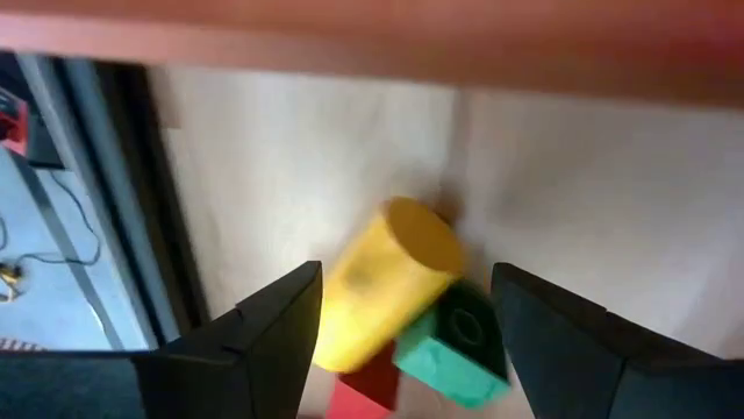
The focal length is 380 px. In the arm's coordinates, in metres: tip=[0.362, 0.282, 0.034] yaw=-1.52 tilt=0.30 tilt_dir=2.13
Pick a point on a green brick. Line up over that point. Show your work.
Green brick: at (458, 342)
Spot straight below the gripper: (410, 278)
Error right in the image: about 0.016 m
Error up in the image: about -0.019 m
Image right, in the arm's axes = (cos(yaw), sin(yaw)) = (cos(-1.52), sin(-1.52)) = (0.051, -0.999)
Image up, in the arm's axes = (-sin(yaw), cos(yaw)) = (0.999, 0.051)
Move = error right * image right + error up * image up = 0.016 * (0.051, -0.999) + (-0.019) * (0.999, 0.051) = (-0.018, -0.017) m
Target = tip + move = (0.362, 0.282) + (-0.018, -0.017) = (0.344, 0.265) m
Distance to move = sqrt((-0.018)^2 + (-0.017)^2) = 0.025 m
Lined up already (within 0.02 m)? 0.025 >= 0.02, so no
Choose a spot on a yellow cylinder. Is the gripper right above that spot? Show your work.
Yellow cylinder: at (390, 274)
Spot straight below the gripper: (410, 278)
Error right in the image: about -0.005 m
Error up in the image: about 0.006 m
Image right, in the arm's axes = (cos(yaw), sin(yaw)) = (cos(-1.52), sin(-1.52)) = (0.051, -0.999)
Image up, in the arm's axes = (-sin(yaw), cos(yaw)) = (0.999, 0.051)
Move = error right * image right + error up * image up = -0.005 * (0.051, -0.999) + 0.006 * (0.999, 0.051) = (0.006, 0.005) m
Target = tip + move = (0.362, 0.282) + (0.006, 0.005) = (0.368, 0.287) m
Distance to move = sqrt(0.006^2 + 0.005^2) = 0.008 m
Lined up (within 0.02 m)? 0.008 < 0.02, so yes
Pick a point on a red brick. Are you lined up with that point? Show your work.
Red brick: at (362, 390)
Spot straight below the gripper: (410, 278)
Error right in the image: about -0.013 m
Error up in the image: about -0.043 m
Image right, in the arm's axes = (cos(yaw), sin(yaw)) = (cos(-1.52), sin(-1.52)) = (0.051, -0.999)
Image up, in the arm's axes = (-sin(yaw), cos(yaw)) = (0.999, 0.051)
Move = error right * image right + error up * image up = -0.013 * (0.051, -0.999) + (-0.043) * (0.999, 0.051) = (-0.044, 0.011) m
Target = tip + move = (0.362, 0.282) + (-0.044, 0.011) = (0.318, 0.293) m
Distance to move = sqrt((-0.044)^2 + 0.011^2) = 0.045 m
Lined up (within 0.02 m)? 0.045 >= 0.02, so no
